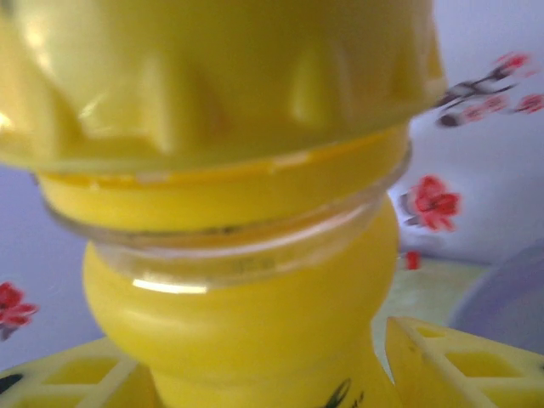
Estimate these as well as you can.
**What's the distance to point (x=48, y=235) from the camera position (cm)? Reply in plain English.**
Estimated at 63.9 centimeters.

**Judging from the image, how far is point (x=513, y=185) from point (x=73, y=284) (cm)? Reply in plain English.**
It's about 78.9 centimeters.

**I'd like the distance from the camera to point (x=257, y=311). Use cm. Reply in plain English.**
6.1 centimeters or so.

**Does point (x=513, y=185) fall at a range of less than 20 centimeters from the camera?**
No

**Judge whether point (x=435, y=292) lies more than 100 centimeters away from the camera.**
No

